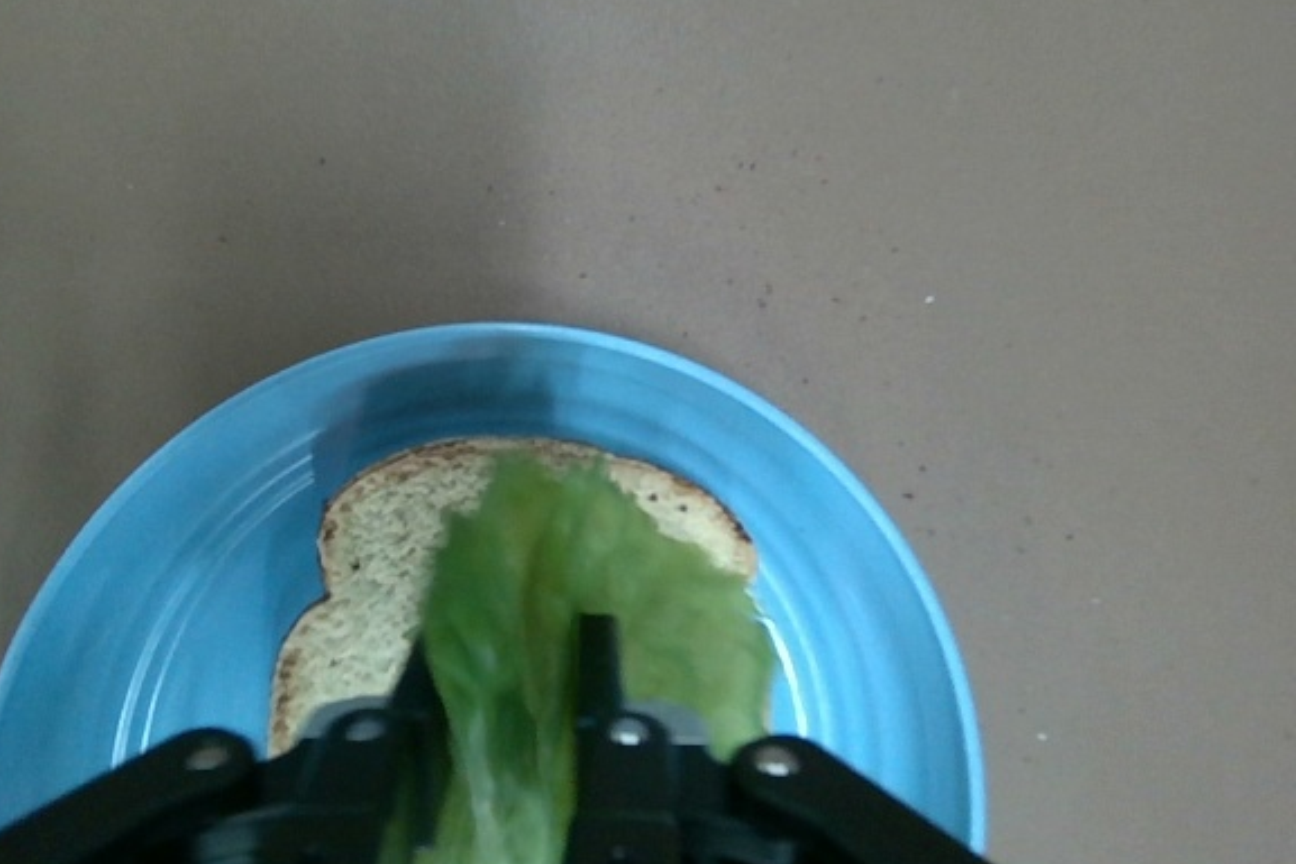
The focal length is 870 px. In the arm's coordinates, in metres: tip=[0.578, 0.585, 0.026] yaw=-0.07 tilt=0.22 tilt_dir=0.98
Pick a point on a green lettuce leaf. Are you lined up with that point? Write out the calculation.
Green lettuce leaf: at (578, 577)
Spot straight below the gripper: (525, 669)
Error right in the image ≈ 0.010 m
Error up in the image ≈ 0.019 m
Image right, in the arm's axes = (cos(yaw), sin(yaw)) = (cos(-0.07), sin(-0.07)) = (0.998, -0.070)
Image up, in the arm's axes = (-sin(yaw), cos(yaw)) = (0.070, 0.998)
Move = error right × image right + error up × image up = 0.010 × (0.998, -0.070) + 0.019 × (0.070, 0.998) = (0.011, 0.018) m
Target = tip + move = (0.578, 0.585) + (0.011, 0.018) = (0.589, 0.603) m
Distance to move = √(0.011² + 0.018²) = 0.021 m
Lined up (within 0.02 m)? 0.021 ≥ 0.02, so no
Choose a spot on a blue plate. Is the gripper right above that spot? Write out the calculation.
Blue plate: at (153, 577)
Spot straight below the gripper: (525, 669)
Error right in the image ≈ -0.071 m
Error up in the image ≈ 0.017 m
Image right, in the arm's axes = (cos(yaw), sin(yaw)) = (cos(-0.07), sin(-0.07)) = (0.998, -0.070)
Image up, in the arm's axes = (-sin(yaw), cos(yaw)) = (0.070, 0.998)
Move = error right × image right + error up × image up = -0.071 × (0.998, -0.070) + 0.017 × (0.070, 0.998) = (-0.070, 0.022) m
Target = tip + move = (0.578, 0.585) + (-0.070, 0.022) = (0.508, 0.607) m
Distance to move = √((-0.070)² + 0.022²) = 0.073 m
Lined up (within 0.02 m)? 0.073 ≥ 0.02, so no
